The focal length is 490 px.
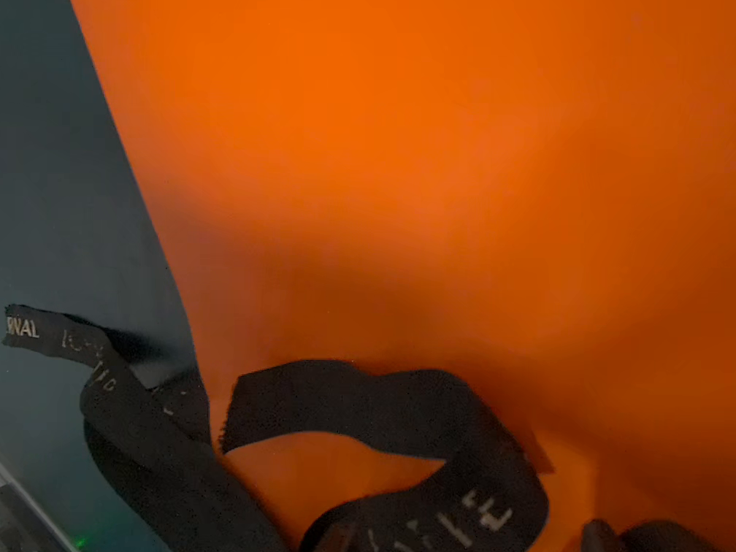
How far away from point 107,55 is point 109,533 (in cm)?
30.2

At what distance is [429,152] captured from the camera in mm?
100

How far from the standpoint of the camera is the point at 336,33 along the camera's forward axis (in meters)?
0.104

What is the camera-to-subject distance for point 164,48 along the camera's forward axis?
0.449ft

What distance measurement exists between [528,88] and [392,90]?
2.8cm

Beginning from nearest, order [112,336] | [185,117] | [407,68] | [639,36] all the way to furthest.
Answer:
[639,36], [407,68], [185,117], [112,336]

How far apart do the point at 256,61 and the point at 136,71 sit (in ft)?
0.159

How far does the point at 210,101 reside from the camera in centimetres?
13.2

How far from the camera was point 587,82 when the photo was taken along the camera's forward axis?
0.079m

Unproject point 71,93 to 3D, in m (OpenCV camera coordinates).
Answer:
(-0.115, -0.068, 0.219)

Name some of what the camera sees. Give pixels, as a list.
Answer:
- black lettered ribbon (448, 529)

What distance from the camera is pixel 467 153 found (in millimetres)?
95

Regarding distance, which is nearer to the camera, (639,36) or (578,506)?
(639,36)

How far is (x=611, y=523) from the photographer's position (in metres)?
0.102

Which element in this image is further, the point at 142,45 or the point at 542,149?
the point at 142,45

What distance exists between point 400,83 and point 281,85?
3.1cm

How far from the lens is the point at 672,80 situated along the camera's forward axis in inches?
2.86

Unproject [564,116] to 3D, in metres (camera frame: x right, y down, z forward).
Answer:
(0.035, -0.027, 0.083)
